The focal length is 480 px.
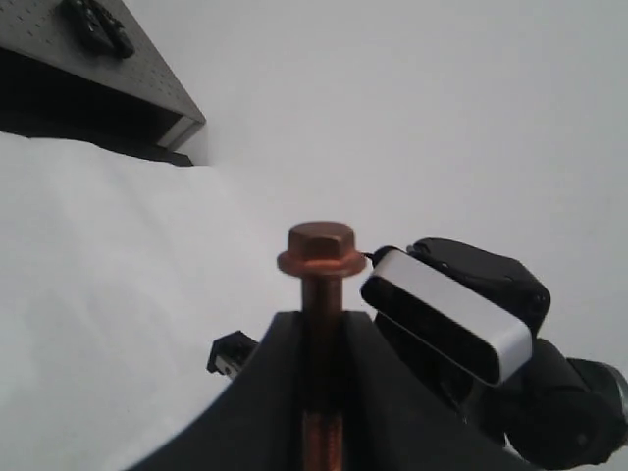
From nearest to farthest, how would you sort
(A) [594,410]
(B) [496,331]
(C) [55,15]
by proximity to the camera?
1. (B) [496,331]
2. (A) [594,410]
3. (C) [55,15]

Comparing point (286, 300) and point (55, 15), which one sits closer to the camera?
point (55, 15)

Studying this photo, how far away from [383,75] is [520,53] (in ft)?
0.658

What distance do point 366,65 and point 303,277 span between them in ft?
2.403

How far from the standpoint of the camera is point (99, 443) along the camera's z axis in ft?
1.142

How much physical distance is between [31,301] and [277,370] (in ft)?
1.196

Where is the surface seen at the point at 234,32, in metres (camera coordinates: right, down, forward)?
(-0.143, -0.322, 0.862)

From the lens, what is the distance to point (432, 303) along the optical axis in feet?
0.686

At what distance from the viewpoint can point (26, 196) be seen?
1.482ft

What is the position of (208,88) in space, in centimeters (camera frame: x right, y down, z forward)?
(-19.2, -22.8, 88.1)

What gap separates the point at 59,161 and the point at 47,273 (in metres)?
0.165

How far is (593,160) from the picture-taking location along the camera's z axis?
685mm

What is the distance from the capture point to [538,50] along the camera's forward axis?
0.702 metres

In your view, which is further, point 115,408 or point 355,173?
point 355,173

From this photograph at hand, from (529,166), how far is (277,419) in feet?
2.360

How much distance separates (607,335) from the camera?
679 millimetres

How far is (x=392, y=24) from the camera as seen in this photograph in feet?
2.517

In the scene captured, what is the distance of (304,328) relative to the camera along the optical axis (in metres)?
0.105

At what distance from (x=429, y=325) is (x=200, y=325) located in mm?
383

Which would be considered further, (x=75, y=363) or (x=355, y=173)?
(x=355, y=173)

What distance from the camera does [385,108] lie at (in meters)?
0.773

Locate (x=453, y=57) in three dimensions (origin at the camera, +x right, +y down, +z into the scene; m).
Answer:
(0.211, -0.238, 0.739)

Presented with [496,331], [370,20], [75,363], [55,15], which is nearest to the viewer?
[496,331]
